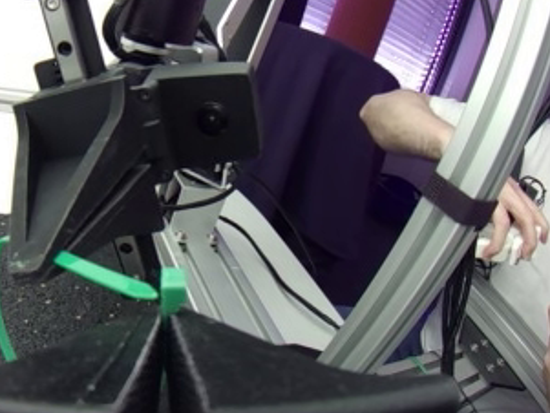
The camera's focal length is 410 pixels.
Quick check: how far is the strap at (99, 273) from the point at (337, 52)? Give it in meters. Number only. 0.960
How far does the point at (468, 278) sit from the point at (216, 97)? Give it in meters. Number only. 0.183
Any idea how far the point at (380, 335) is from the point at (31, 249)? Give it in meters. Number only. 0.200
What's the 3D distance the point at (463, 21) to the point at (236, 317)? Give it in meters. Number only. 3.885
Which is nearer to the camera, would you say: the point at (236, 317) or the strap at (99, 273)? strap at (99, 273)
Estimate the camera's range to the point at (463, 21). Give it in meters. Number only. 3.297
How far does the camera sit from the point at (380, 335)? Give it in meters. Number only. 0.235
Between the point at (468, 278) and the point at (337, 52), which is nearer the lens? point at (468, 278)
